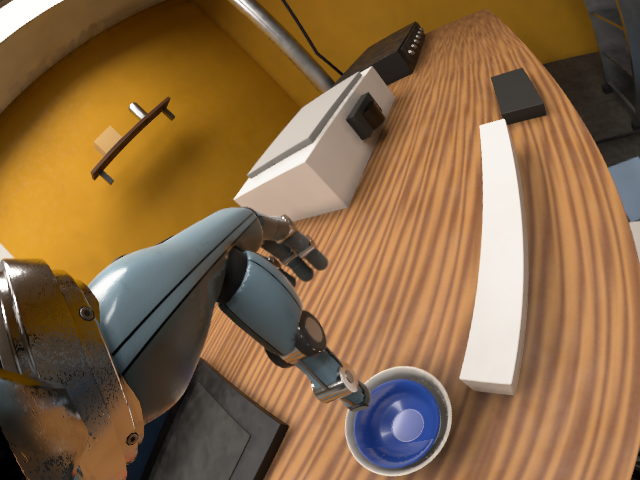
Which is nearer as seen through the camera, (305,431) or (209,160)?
(305,431)

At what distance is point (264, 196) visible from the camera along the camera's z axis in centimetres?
75.4

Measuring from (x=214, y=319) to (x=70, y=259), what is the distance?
1734 millimetres

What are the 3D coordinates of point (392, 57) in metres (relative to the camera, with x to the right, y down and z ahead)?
(0.322, -0.810, 0.965)

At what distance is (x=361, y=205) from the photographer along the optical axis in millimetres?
615

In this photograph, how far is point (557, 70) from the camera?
1.308 metres

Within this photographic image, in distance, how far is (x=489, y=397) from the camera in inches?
8.32

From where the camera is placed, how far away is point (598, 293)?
0.580 ft

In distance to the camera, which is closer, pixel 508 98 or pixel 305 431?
pixel 305 431

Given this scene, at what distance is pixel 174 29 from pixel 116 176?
1.881 meters

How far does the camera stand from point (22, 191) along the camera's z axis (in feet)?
3.702

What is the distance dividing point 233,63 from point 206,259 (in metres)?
3.395

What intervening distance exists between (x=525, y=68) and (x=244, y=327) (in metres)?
0.874

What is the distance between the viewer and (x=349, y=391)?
119mm

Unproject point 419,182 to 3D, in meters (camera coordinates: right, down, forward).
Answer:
(0.206, -0.119, 0.520)

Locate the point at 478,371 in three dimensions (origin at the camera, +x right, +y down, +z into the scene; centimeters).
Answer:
(13.7, 11.4, 18.3)

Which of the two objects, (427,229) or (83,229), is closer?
(427,229)

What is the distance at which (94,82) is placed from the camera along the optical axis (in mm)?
1524

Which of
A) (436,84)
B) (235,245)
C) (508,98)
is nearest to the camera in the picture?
(235,245)

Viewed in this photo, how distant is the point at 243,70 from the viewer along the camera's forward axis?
266.2 cm

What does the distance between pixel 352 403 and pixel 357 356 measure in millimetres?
256

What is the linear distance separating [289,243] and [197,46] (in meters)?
3.292

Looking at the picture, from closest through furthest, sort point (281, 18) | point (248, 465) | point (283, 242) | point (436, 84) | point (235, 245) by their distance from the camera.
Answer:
1. point (235, 245)
2. point (283, 242)
3. point (248, 465)
4. point (436, 84)
5. point (281, 18)
